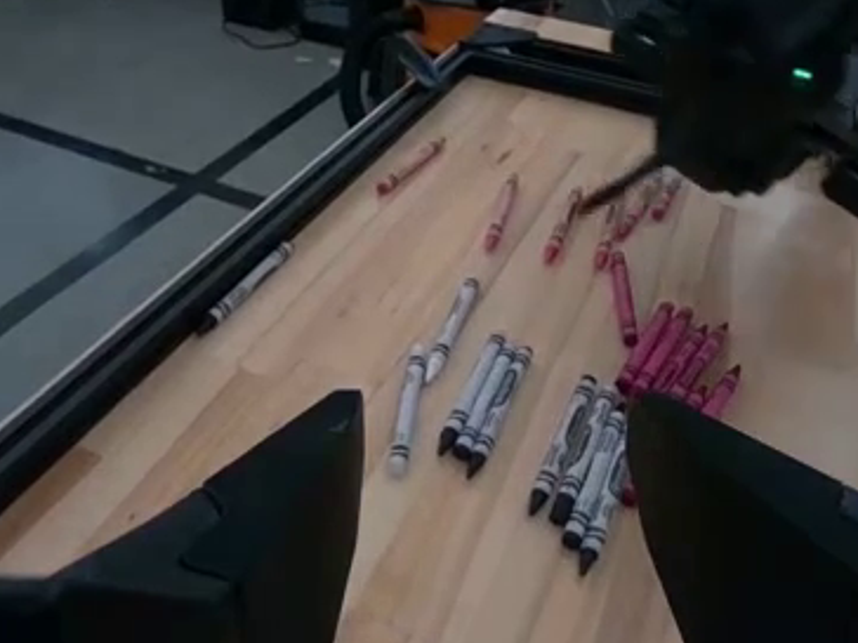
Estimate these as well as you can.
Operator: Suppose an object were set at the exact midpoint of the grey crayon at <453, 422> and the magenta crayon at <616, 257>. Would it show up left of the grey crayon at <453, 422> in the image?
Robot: no
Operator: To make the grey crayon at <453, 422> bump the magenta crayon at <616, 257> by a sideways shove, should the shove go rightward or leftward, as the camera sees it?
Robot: rightward
